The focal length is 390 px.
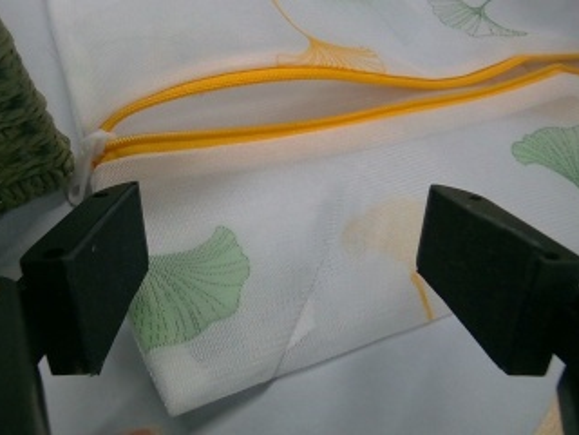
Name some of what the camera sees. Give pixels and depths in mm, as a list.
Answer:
- zipper (322, 73): 172 mm

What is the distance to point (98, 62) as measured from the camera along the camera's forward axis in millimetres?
154

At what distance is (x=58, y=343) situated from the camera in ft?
0.222

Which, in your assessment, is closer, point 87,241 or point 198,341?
point 87,241

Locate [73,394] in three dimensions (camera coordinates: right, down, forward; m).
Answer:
(-0.057, 0.046, 0.098)

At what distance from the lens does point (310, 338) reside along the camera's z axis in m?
0.119

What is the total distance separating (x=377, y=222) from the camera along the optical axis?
5.66 inches

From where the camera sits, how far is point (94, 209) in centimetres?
8.0

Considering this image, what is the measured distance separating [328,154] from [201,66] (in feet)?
0.219

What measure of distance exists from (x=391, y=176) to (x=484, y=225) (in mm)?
71

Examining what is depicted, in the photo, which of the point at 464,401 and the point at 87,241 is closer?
the point at 87,241

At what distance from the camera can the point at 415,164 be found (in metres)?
0.162

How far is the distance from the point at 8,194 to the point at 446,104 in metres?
0.175

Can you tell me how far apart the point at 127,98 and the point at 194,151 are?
0.119 feet

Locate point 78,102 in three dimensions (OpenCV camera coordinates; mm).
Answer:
(-80, -43, 142)

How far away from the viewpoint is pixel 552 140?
184 mm

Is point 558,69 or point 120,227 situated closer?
point 120,227

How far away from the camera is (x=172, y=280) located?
118 mm
